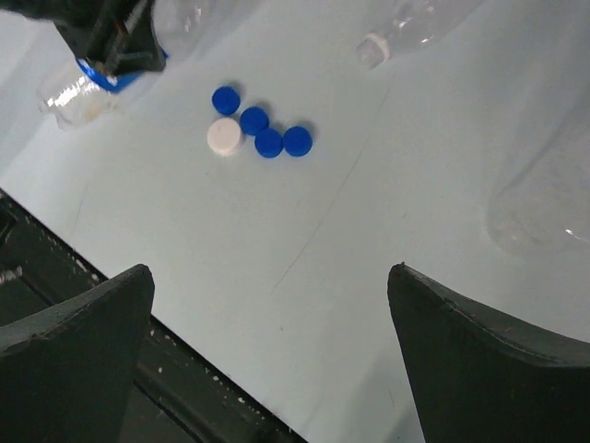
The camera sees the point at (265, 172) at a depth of forty-two centimetres.
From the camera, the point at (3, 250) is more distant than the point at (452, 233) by seven centimetres.
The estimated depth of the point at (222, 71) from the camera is forty-five centimetres.
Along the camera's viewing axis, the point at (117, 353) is eleven centimetres out.
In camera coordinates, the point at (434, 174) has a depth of thirty-nine centimetres.
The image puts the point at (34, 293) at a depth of forty-four centimetres.
